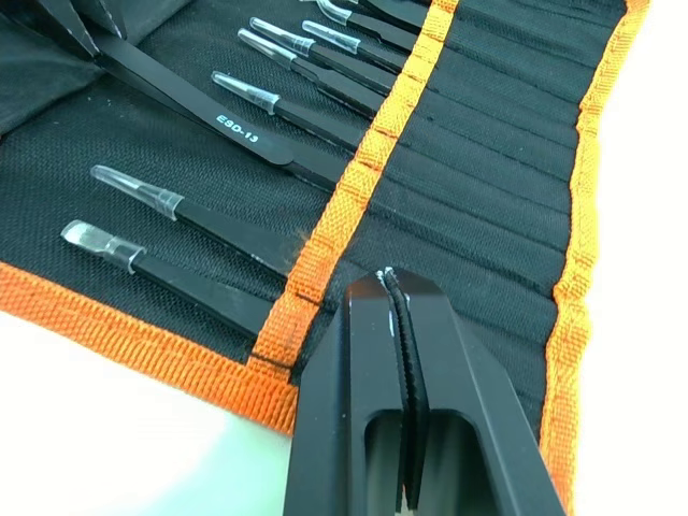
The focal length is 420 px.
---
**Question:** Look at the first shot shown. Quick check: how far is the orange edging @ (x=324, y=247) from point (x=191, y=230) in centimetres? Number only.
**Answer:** 3.5

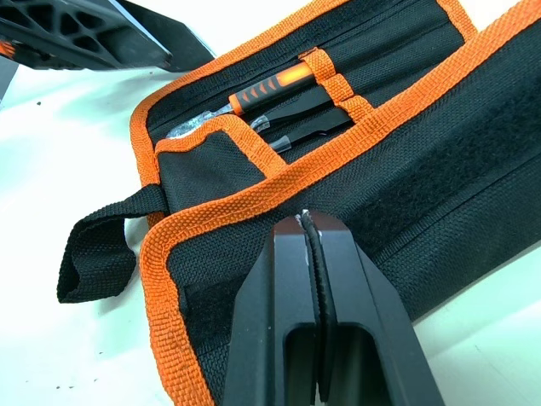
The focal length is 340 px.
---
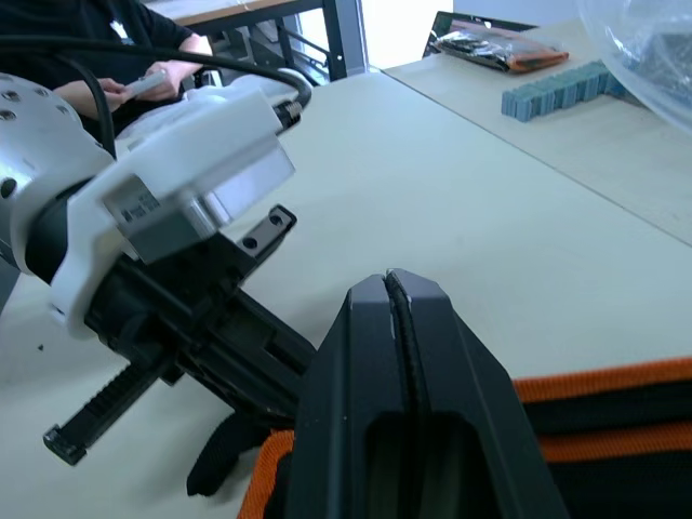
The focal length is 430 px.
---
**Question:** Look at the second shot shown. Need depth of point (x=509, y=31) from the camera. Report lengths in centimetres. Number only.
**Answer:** 10.9

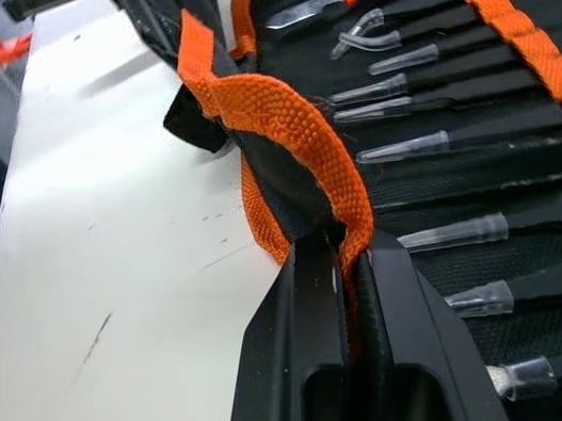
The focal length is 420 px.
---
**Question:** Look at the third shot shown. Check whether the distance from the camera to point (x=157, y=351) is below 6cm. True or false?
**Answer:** False

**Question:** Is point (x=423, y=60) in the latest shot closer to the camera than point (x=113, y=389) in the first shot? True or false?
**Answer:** False

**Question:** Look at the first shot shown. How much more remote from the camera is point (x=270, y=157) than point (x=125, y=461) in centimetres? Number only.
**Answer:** 3.5

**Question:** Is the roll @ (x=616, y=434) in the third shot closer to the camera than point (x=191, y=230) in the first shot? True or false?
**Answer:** False

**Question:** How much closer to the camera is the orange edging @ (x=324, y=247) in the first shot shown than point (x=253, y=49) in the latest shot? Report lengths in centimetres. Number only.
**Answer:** 7.0

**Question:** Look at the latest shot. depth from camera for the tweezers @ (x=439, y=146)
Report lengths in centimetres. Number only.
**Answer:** 12.2

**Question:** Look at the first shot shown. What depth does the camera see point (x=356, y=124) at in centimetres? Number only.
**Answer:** 13.3

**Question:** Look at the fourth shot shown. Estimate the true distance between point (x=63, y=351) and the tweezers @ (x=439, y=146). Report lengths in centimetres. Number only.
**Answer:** 12.6

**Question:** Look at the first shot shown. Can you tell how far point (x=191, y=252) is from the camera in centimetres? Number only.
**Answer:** 10.8

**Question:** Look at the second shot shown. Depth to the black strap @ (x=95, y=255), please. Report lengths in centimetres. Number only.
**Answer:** 11.8

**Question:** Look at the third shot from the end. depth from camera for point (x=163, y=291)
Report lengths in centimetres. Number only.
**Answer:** 10.0

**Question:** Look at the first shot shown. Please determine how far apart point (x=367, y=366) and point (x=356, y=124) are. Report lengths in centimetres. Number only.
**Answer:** 9.0

